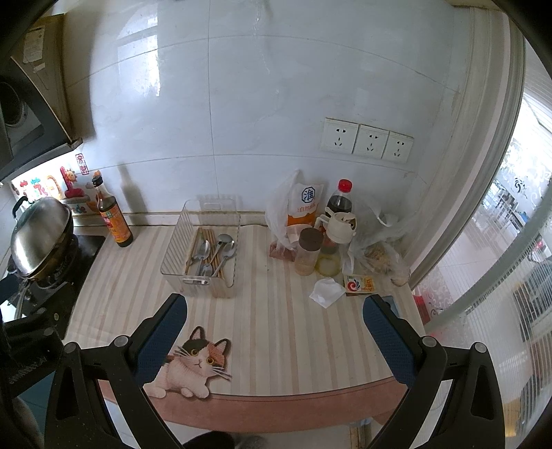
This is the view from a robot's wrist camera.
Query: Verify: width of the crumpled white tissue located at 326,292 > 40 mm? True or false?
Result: true
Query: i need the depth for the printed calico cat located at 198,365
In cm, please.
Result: Maybe 35.2 cm.
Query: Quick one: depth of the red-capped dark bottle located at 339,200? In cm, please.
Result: 47.1 cm or so.
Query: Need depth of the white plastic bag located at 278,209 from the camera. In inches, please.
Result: Close to 19.9 in.
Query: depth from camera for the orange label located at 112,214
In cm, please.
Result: Maybe 46.8 cm.
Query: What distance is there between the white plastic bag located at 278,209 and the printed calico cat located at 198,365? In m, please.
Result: ~0.395 m
